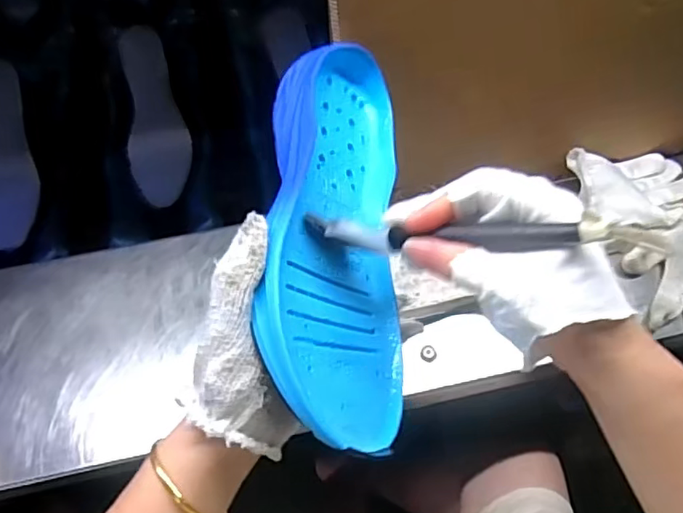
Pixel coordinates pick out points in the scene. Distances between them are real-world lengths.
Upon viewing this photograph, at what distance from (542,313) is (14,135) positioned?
0.694m

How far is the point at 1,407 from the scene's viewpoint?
554 mm

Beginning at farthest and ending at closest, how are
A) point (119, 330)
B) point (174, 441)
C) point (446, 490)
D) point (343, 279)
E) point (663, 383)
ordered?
point (446, 490), point (119, 330), point (343, 279), point (174, 441), point (663, 383)

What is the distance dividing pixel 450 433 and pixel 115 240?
0.569 meters

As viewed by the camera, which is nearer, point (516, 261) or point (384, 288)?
point (516, 261)

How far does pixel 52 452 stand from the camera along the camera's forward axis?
0.537m

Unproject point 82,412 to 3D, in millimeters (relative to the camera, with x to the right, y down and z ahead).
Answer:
(-249, 150, 553)

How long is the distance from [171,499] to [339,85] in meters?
0.282

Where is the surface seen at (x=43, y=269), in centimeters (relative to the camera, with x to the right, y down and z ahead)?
(-33.3, 1.5, 64.2)

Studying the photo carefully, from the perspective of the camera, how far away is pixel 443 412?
2.949 feet

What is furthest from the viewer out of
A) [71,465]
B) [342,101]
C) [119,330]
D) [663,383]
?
[119,330]

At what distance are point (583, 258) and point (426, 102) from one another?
305 millimetres

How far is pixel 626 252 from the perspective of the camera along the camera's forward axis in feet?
2.013

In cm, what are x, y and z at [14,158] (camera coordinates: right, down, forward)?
(-40.3, -12.0, 70.5)

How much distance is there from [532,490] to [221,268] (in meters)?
0.515

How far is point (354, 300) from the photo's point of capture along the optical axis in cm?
35.6

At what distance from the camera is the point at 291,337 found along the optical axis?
308mm

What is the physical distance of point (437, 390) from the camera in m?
0.564

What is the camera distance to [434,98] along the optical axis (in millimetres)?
533

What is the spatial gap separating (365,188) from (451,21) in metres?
0.190

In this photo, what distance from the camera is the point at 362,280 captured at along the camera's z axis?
36.3 cm

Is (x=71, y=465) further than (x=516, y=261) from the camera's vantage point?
Yes

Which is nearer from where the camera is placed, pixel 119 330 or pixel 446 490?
pixel 119 330
